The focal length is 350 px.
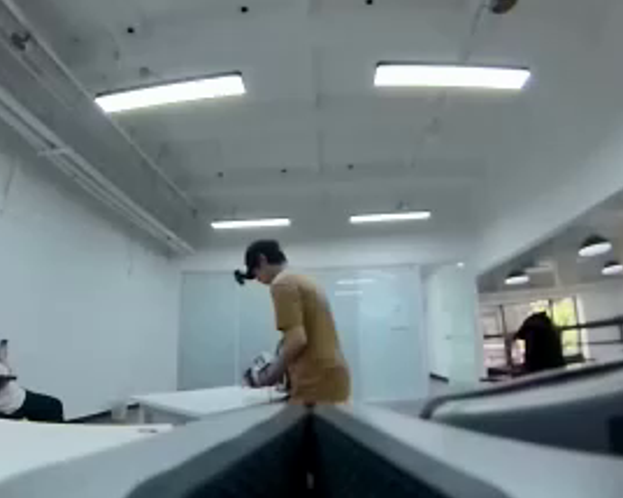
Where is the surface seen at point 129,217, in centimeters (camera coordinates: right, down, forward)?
(-238.6, -39.7, 423.1)

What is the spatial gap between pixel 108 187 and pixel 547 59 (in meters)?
4.724

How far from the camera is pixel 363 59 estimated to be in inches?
119.01

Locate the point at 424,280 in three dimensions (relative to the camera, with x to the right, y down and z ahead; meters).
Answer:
(1.895, 0.536, 5.766)

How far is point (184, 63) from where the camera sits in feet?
9.564

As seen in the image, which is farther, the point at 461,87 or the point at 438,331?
the point at 438,331

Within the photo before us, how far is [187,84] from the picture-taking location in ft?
7.006

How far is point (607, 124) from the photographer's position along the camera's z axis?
2.675 metres

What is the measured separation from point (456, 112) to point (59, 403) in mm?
4889

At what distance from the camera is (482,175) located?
198.87 inches

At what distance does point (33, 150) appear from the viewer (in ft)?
9.209

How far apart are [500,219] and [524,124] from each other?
1462 mm

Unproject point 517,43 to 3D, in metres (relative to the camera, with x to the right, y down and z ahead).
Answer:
(1.927, -1.878, 2.694)

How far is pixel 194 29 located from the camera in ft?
8.327

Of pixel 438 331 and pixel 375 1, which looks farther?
pixel 438 331

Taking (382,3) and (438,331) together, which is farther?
(438,331)

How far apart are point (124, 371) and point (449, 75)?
472.8 centimetres

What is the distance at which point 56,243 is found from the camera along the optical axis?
3129mm

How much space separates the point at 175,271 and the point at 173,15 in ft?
14.202

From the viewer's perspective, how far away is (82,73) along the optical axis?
9.216 feet

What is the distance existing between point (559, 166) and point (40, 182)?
5.614 meters

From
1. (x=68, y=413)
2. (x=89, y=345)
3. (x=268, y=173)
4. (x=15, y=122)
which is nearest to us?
(x=15, y=122)

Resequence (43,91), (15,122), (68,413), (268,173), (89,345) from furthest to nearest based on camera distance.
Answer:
(268,173) → (89,345) → (68,413) → (43,91) → (15,122)
